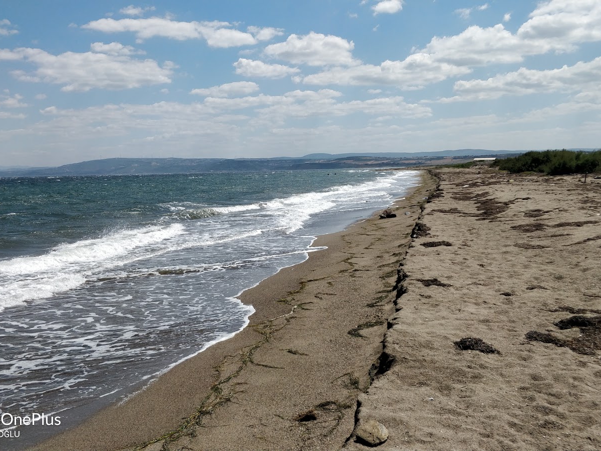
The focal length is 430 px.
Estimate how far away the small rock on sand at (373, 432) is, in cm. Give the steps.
Opposite edges: (354, 432), (388, 432)
Real size ≈ 26.6 cm
Size in pixels = 388 − 354 = 34 px
Depth = focal length × real size ÷ size in pixels = 430 × 26.6 ÷ 34 = 336.4 cm
